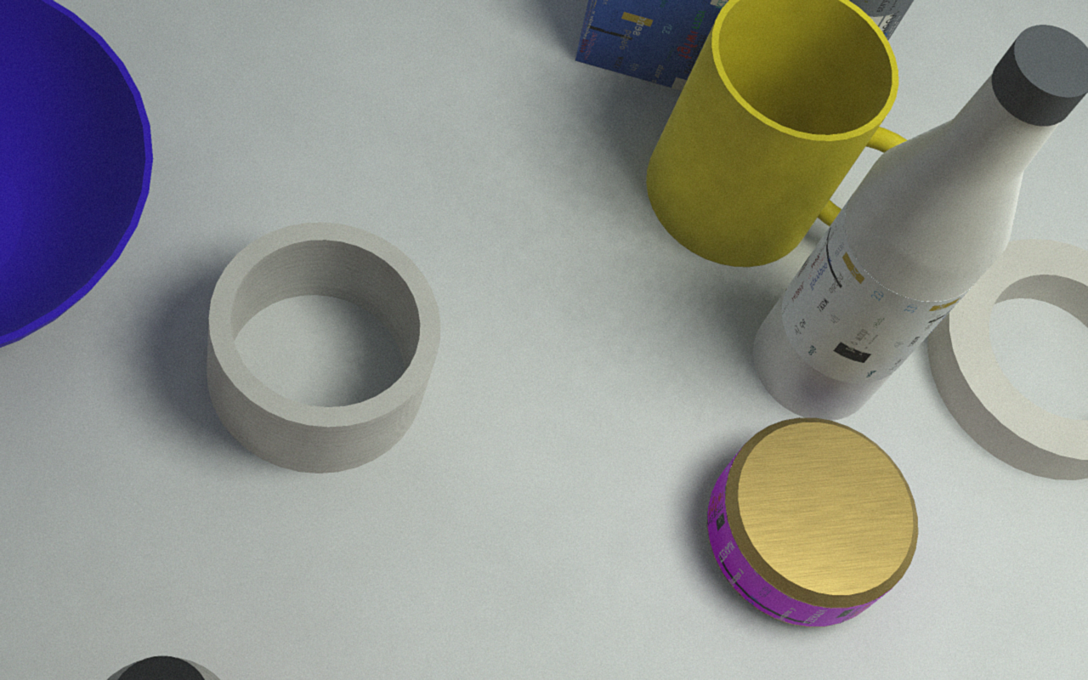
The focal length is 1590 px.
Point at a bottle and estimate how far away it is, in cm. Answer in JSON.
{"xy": [916, 235], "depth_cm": 59.4}
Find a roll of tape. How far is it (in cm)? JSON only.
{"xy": [339, 275], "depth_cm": 68.2}
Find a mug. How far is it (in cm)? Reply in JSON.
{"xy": [755, 163], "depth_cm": 67.9}
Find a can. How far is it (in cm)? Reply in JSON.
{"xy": [812, 522], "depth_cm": 65.8}
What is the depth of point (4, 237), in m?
0.676
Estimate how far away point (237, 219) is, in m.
0.707
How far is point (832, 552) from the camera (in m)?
0.653
